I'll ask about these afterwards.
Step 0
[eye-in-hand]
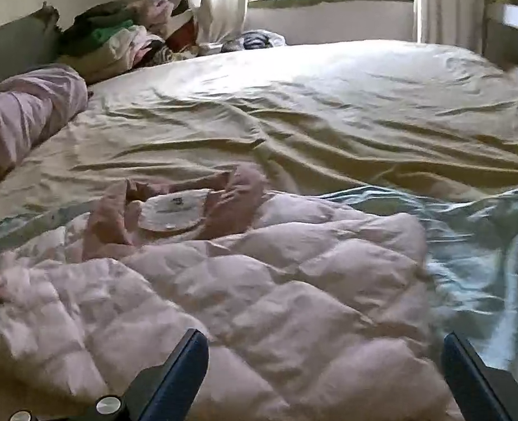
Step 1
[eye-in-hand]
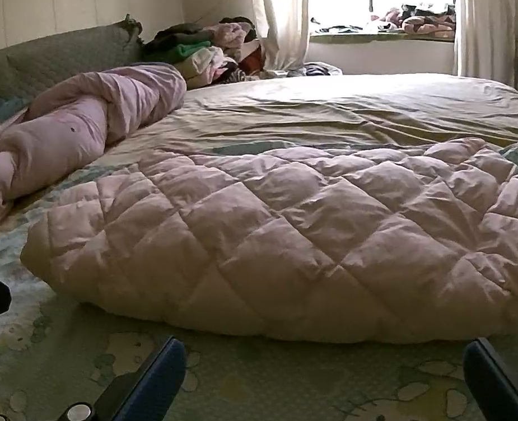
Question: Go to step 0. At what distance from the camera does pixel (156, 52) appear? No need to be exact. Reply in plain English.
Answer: 181 centimetres or so.

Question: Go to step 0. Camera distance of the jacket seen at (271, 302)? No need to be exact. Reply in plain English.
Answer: Roughly 23 centimetres from the viewpoint.

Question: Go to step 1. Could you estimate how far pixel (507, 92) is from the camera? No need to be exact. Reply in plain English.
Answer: The depth is 109 centimetres.

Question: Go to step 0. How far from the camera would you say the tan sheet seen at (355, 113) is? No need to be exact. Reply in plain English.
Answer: Somewhere near 61 centimetres.

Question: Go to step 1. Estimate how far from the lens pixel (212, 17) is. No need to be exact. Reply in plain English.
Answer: Somewhere near 276 centimetres.

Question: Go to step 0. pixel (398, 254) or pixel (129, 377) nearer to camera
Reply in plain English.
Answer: Pixel (129, 377) is the nearer one.

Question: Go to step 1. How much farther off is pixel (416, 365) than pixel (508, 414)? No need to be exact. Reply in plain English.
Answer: 17 centimetres behind.

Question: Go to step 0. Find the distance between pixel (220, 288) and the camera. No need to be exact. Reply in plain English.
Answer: Roughly 25 centimetres.

